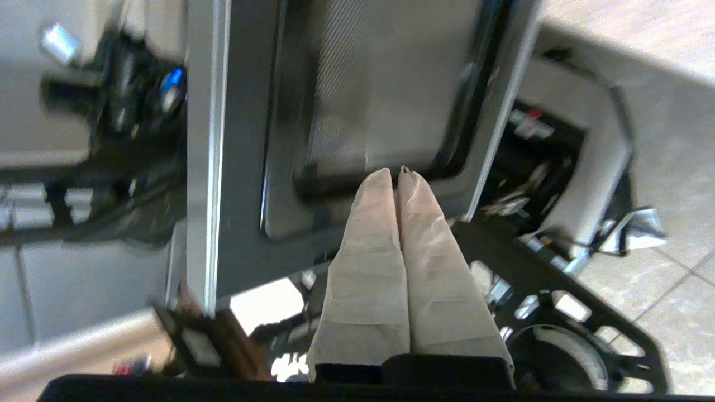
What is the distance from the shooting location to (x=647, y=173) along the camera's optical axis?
0.816 m

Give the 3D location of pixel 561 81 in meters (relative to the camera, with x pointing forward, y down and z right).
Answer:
(0.782, -0.263, 0.440)

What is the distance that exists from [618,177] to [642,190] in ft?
0.463

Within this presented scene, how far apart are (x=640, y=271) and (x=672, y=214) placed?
0.490ft

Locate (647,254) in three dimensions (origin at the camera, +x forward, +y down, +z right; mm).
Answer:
(836, 125, 675)

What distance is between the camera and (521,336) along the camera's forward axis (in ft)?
1.173

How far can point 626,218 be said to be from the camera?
776mm

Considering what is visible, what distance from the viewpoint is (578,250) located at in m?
0.801

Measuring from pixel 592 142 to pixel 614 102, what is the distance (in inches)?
3.36

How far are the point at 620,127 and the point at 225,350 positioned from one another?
1.046 metres

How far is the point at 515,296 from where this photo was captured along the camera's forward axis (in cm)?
37.1

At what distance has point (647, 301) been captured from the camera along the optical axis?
848 mm

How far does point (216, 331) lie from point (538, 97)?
3.254 ft

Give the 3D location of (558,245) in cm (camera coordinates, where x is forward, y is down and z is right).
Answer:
(82.5, 10.1, 45.9)

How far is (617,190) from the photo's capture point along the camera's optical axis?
751 mm

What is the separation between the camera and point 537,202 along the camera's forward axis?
33.45 inches

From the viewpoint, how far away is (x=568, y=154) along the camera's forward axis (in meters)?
0.793

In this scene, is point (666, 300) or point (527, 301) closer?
point (527, 301)

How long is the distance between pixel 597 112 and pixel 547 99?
0.345 feet

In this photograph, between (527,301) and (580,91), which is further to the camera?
(580,91)
